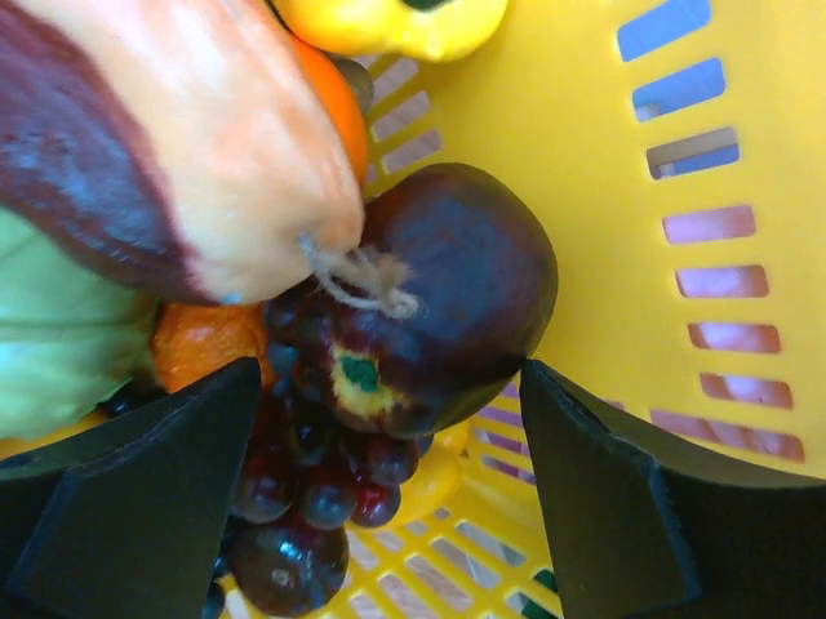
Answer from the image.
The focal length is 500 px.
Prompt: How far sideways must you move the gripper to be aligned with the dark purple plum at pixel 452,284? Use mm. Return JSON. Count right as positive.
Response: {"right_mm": 17}

